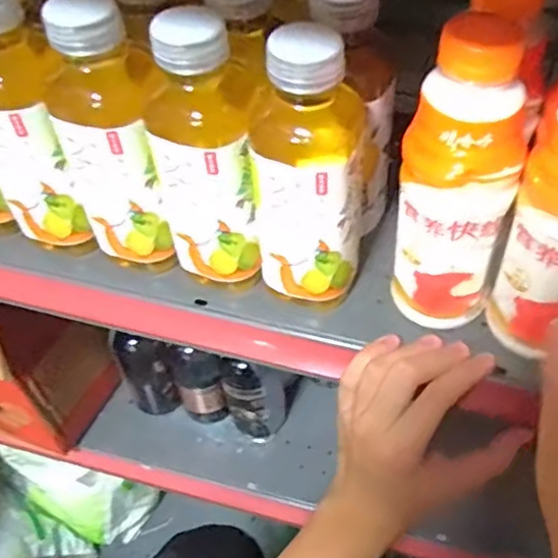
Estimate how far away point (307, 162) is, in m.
0.35
